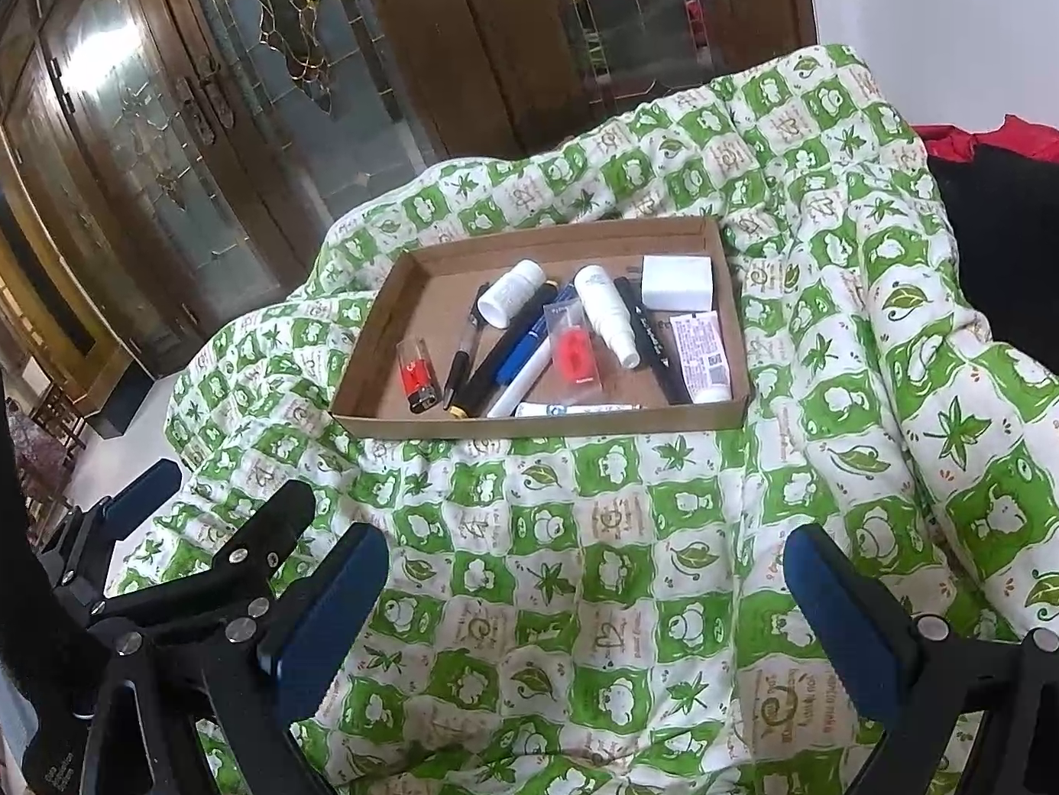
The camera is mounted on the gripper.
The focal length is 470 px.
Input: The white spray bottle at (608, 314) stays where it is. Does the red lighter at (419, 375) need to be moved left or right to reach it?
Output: Right.
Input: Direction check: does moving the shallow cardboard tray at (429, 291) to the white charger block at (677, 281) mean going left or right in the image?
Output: Right.
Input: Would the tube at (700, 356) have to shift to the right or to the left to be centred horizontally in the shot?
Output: Left.
